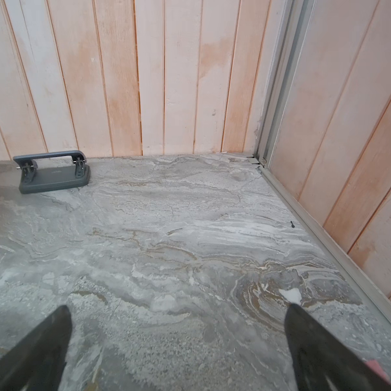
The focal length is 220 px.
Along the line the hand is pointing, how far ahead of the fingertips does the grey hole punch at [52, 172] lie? Looks like 28.6 centimetres.
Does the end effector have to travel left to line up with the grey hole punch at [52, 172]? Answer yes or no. yes
